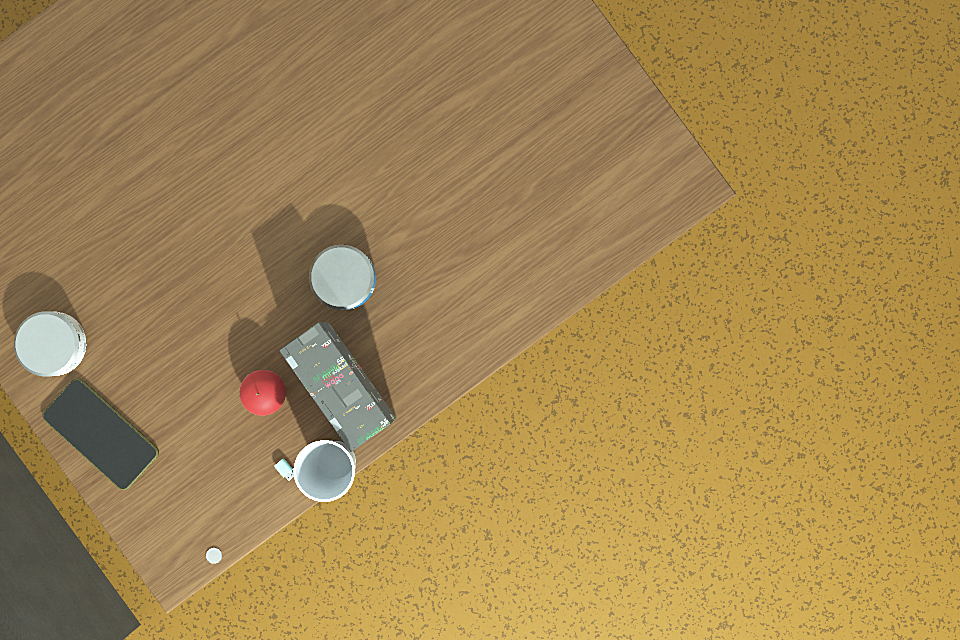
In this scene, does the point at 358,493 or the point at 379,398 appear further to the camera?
the point at 358,493

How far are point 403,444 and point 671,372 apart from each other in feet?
1.73

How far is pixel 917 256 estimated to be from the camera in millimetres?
2054

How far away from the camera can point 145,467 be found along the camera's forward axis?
142.7 cm

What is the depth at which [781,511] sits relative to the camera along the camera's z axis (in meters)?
2.05

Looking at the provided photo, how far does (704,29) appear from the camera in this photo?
2060mm

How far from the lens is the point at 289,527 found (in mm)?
2050

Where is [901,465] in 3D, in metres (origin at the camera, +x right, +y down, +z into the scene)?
(0.799, 0.276, 2.049)

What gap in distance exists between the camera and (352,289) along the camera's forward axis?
140.2 cm

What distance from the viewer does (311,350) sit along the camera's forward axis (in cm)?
134.4

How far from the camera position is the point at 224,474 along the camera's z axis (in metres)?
1.44

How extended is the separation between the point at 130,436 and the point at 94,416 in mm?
55

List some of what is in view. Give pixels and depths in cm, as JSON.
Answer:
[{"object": "box", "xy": [338, 384], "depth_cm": 134.3}, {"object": "phone", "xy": [100, 434], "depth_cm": 142.8}]

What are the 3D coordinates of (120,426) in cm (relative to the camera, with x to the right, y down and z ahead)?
(-47.5, 14.1, 142.8)

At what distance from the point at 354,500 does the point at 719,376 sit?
0.73m

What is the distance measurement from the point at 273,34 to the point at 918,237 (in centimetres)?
128.7

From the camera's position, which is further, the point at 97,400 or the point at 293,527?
the point at 293,527
